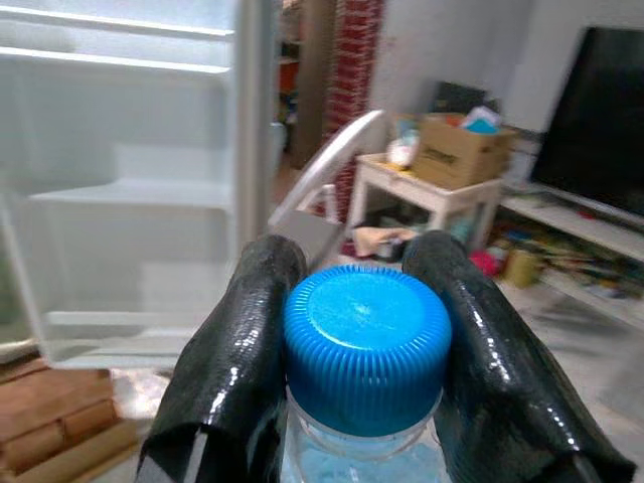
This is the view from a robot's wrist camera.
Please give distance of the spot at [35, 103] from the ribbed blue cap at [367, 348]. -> roughly 69.2 cm
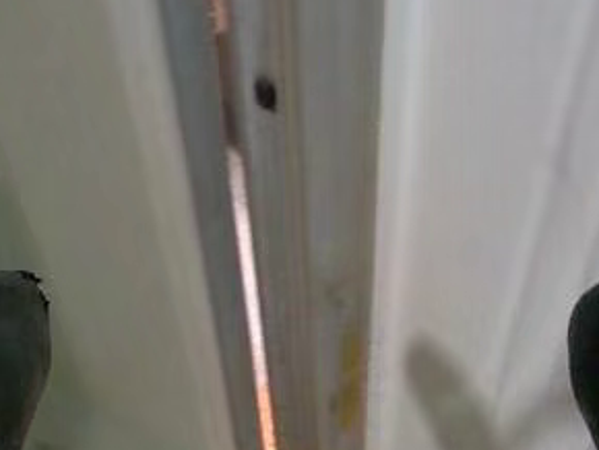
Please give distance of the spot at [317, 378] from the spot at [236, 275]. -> roughly 5.4 cm
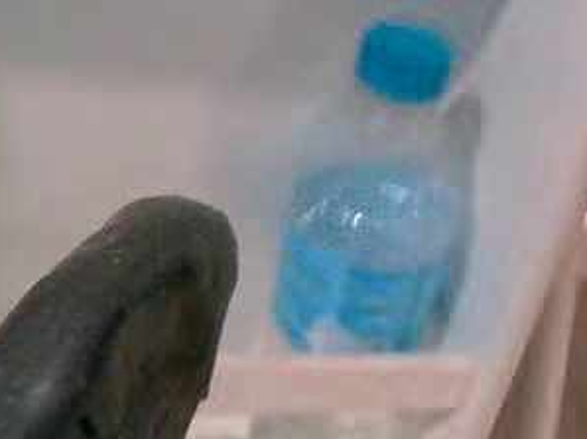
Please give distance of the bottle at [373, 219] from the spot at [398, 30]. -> roughly 5.6 cm
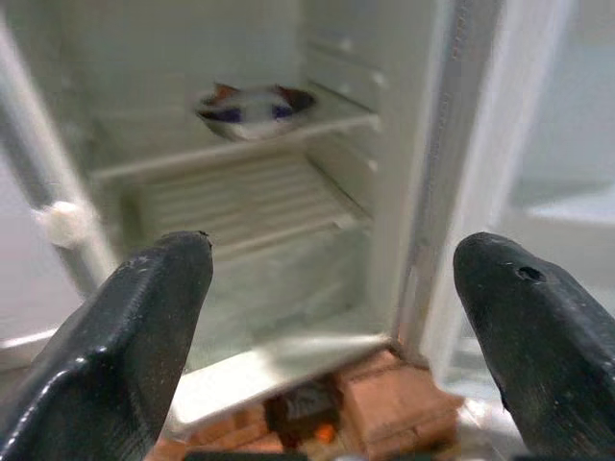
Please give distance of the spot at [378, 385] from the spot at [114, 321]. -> roughly 73.2 cm
